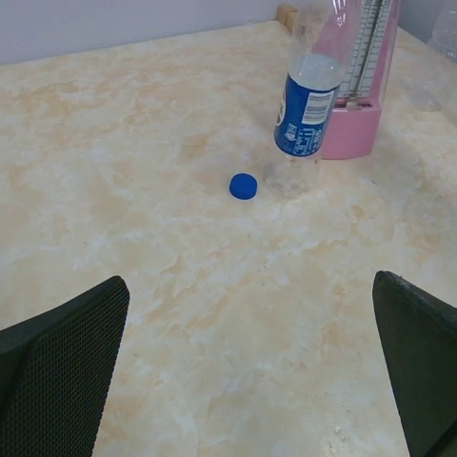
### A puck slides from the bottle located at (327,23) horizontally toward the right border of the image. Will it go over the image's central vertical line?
no

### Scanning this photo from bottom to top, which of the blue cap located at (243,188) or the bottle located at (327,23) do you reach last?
the bottle

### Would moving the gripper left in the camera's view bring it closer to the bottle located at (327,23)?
no

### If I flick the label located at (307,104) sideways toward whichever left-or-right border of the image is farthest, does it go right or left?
left

